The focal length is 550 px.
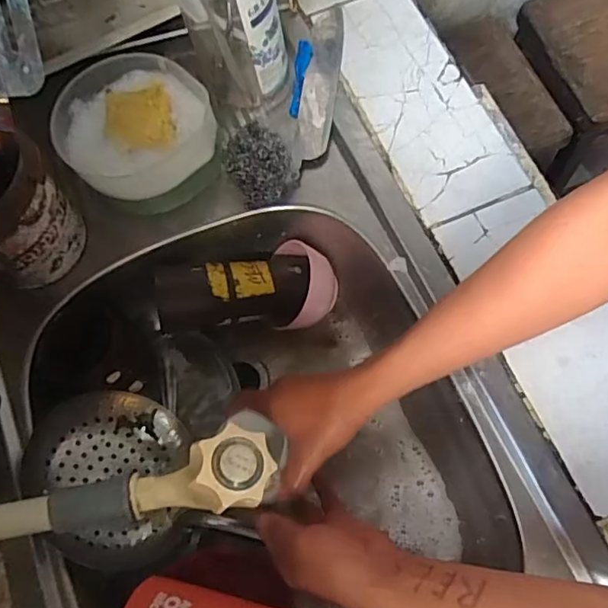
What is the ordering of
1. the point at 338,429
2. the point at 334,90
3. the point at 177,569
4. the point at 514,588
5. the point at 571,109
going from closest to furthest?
the point at 514,588, the point at 338,429, the point at 177,569, the point at 334,90, the point at 571,109

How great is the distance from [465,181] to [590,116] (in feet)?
1.972

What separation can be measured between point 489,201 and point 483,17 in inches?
33.76

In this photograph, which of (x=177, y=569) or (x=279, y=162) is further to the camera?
(x=279, y=162)

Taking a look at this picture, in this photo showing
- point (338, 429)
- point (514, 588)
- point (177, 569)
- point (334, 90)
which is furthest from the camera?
point (334, 90)

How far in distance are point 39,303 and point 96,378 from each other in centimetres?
10.4

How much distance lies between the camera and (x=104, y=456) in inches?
21.17

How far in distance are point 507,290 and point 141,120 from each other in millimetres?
395

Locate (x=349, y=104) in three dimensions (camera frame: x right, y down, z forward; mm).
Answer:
(49, -212, 600)

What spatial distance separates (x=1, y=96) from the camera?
0.442 m

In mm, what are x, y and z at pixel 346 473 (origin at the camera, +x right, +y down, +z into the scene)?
(44, 177, 558)

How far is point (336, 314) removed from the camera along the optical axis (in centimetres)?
63.8

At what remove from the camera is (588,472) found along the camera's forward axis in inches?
17.45

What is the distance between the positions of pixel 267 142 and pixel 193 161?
7.6 cm

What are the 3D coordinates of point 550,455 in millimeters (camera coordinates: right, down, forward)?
(210, 129, 450)

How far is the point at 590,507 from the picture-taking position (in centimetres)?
43.3

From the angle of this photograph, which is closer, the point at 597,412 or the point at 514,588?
the point at 514,588

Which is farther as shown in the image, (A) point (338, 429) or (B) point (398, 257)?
(B) point (398, 257)

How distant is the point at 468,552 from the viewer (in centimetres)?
52.0

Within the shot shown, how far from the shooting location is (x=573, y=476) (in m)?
0.443

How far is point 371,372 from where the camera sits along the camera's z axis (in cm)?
41.6

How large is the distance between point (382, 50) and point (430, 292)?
292 mm

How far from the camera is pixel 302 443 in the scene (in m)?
0.436
